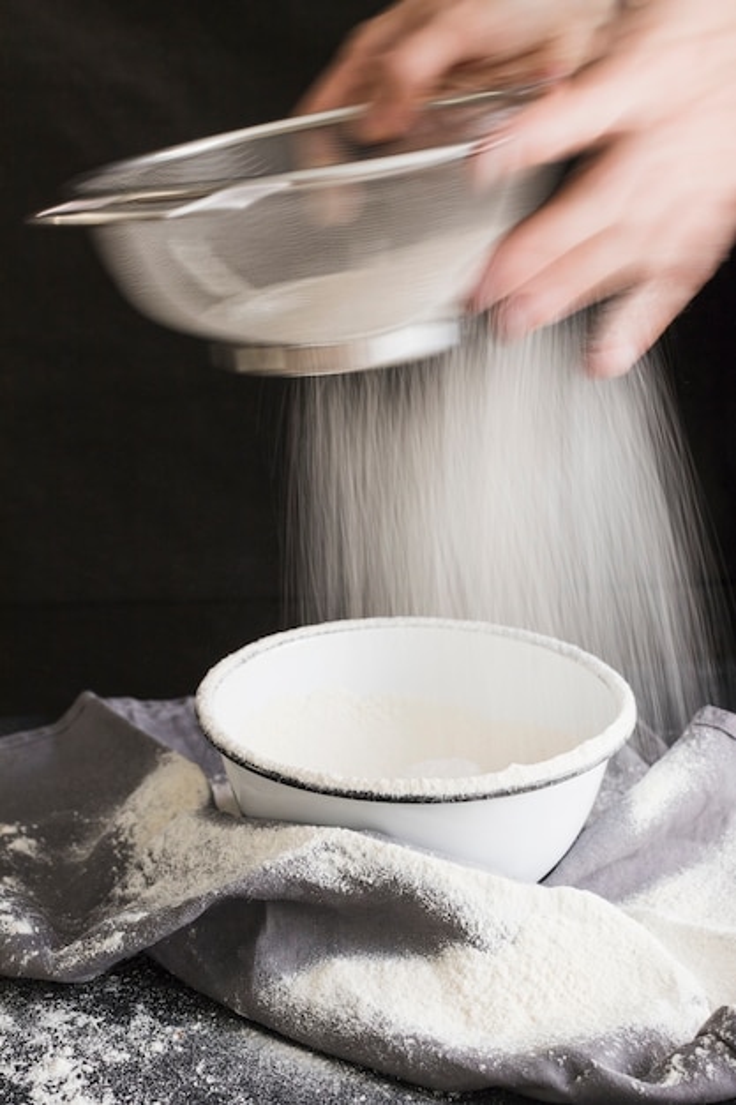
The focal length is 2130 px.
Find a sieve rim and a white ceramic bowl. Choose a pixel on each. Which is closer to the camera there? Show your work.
Sieve rim: pixel (336, 173), depth ≈ 79.4 cm
White ceramic bowl: pixel (422, 735), depth ≈ 102.0 cm
Compare the depths: 79.4 < 102.0
Closer: sieve rim
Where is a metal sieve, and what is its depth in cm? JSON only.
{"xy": [311, 233], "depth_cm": 83.3}
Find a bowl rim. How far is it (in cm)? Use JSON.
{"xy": [417, 786], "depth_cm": 85.1}
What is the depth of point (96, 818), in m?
0.998
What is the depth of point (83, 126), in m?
1.237
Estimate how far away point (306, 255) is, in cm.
84.5
